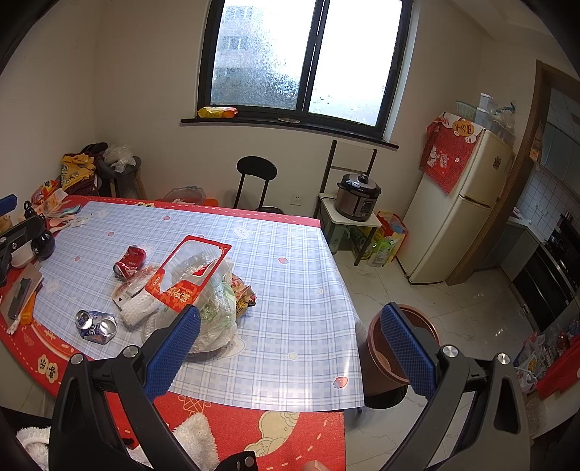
(1) Please work out how wide the rice cooker is.
Solution: 26.0 cm
(2) ok so the blue checked cloth and the rice cooker, which one is further away from the camera in this shot
Solution: the rice cooker
(3) Let me know the depth of the brown bin.
Solution: 45.1 cm
